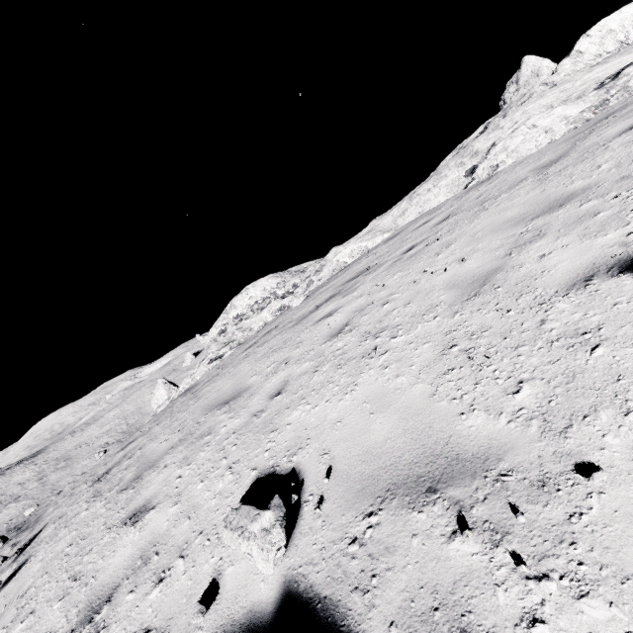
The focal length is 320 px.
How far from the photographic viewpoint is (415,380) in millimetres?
3113

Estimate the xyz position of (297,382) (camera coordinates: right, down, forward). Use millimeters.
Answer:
(-280, 956, 4602)

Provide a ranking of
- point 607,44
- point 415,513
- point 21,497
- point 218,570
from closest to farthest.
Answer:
point 415,513 < point 218,570 < point 607,44 < point 21,497

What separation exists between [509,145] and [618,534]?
962cm

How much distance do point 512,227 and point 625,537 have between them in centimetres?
410

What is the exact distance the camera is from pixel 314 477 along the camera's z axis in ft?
9.32

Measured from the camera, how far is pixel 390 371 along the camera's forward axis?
348 cm

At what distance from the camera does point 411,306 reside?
4418mm

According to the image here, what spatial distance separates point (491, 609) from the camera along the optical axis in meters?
1.49

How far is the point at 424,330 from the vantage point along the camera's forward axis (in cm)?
373

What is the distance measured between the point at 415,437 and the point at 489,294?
1958 mm

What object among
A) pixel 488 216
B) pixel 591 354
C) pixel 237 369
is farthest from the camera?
pixel 237 369

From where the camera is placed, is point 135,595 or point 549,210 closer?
point 135,595

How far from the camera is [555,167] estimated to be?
560 centimetres

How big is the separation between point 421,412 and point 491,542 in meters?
1.10

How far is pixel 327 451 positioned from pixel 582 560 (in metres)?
1.93

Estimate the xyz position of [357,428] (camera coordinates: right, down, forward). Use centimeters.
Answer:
(39, 108, 304)

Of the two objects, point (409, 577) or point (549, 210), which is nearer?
point (409, 577)

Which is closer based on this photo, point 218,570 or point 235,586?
point 235,586

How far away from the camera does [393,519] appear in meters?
2.10

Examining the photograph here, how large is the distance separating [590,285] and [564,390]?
123 centimetres

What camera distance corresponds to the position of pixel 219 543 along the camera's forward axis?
284 centimetres

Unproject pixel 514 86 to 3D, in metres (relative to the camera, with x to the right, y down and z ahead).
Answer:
(11.64, -13.50, 18.58)
